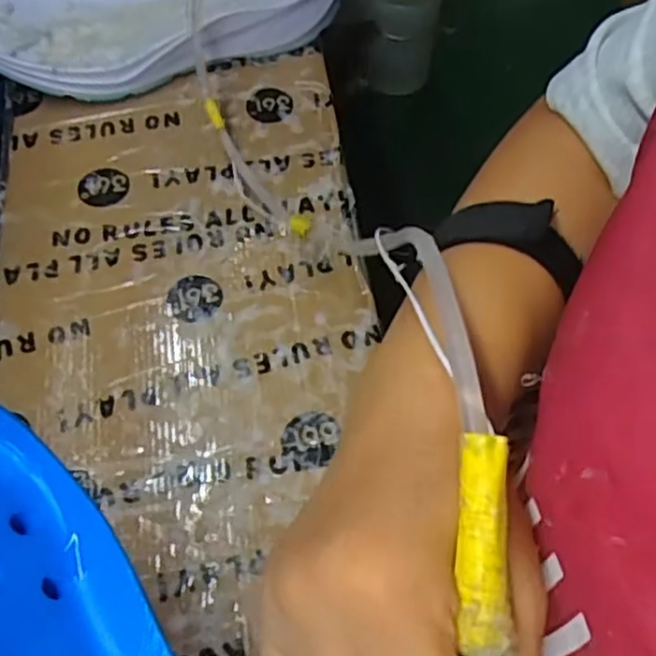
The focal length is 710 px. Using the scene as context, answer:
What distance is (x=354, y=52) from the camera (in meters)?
0.708

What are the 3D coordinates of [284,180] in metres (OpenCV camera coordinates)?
(-0.030, -0.101, 0.485)

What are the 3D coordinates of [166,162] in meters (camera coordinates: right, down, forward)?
(-0.113, -0.116, 0.495)

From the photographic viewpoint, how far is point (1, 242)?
459 millimetres

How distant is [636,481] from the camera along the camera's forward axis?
0.167 m

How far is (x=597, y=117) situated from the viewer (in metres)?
0.277

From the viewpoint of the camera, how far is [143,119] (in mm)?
511

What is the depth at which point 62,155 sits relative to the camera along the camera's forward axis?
0.495 m

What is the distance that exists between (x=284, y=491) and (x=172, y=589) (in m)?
0.075

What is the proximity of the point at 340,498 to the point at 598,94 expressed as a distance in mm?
192

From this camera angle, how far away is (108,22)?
533 millimetres

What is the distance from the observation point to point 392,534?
16.4 cm

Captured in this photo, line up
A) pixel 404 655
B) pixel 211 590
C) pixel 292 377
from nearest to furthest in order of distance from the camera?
pixel 404 655 < pixel 211 590 < pixel 292 377

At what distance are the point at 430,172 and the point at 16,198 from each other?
0.801 meters

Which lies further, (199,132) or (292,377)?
(199,132)

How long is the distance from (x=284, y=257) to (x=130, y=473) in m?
0.163

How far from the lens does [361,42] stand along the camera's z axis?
2.292 feet

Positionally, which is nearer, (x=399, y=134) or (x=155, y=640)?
(x=155, y=640)

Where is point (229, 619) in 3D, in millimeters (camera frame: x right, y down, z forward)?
(-49, 146, 353)

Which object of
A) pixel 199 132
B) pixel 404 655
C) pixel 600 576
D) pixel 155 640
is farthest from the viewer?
pixel 199 132

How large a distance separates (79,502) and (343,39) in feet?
1.888

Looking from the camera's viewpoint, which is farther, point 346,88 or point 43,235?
point 346,88

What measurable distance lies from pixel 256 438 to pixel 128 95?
281mm
